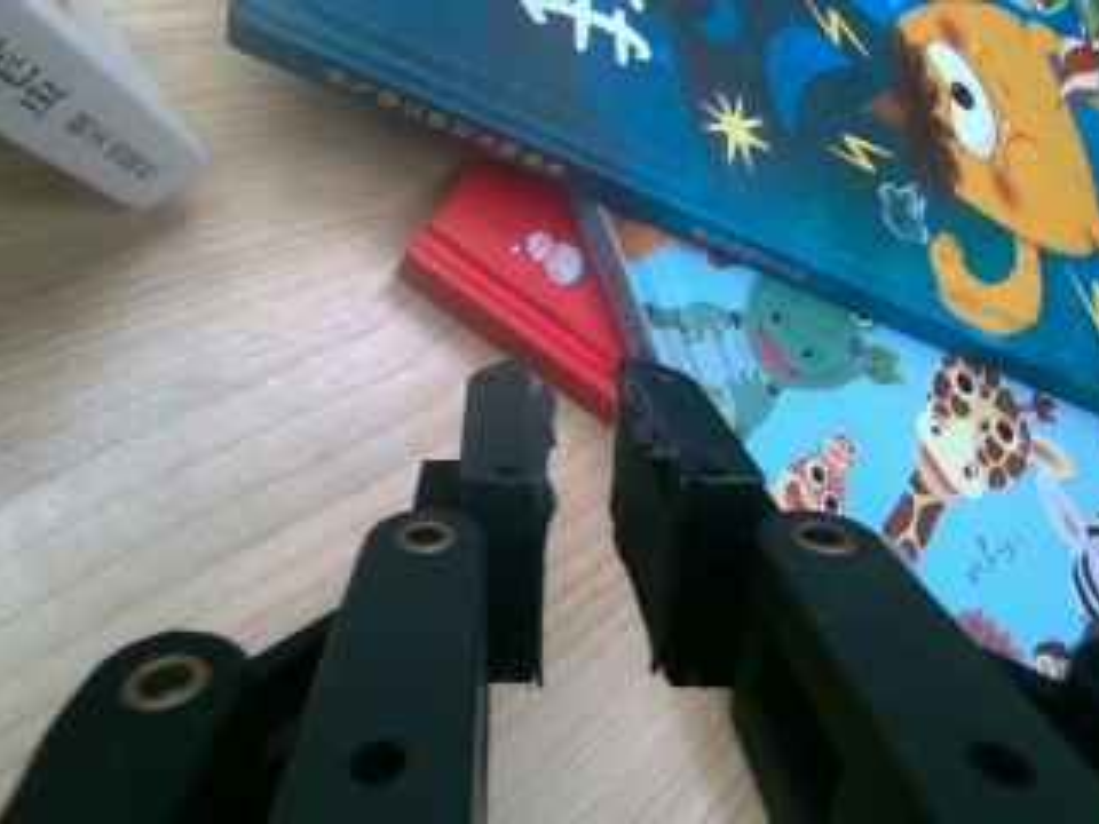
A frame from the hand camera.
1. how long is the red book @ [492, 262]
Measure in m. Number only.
0.044
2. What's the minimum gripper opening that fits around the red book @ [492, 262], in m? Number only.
0.030
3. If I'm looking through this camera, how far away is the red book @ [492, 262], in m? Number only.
0.150
